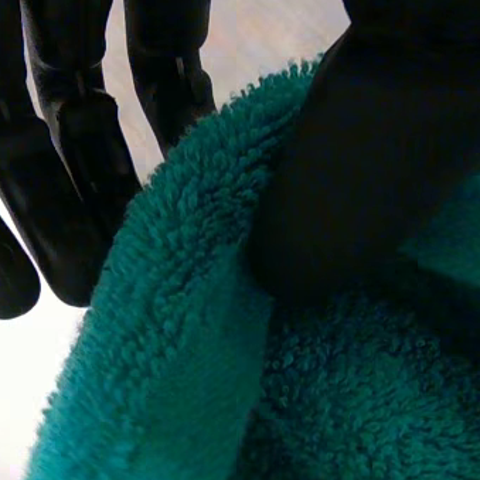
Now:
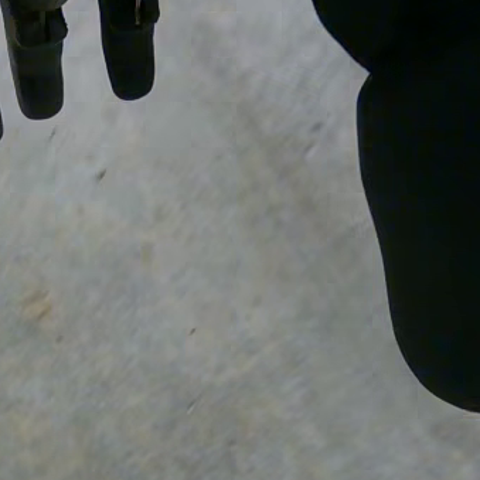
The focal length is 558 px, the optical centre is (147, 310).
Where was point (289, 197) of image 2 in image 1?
out of view
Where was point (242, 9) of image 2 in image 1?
out of view
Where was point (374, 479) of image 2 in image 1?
out of view
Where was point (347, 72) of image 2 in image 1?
out of view
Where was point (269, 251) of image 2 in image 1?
out of view
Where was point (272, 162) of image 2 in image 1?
out of view
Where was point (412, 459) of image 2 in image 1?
out of view
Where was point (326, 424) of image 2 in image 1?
out of view
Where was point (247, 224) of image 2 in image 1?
out of view
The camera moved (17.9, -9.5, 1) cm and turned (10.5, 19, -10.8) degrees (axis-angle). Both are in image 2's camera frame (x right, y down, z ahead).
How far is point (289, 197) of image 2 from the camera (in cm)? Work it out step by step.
Same point in image 1: out of view, so can't triangulate
Depth by eye ≈ 53.6 cm
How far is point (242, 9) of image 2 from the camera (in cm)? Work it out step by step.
Same point in image 1: out of view, so can't triangulate
Depth by eye ≈ 55.4 cm
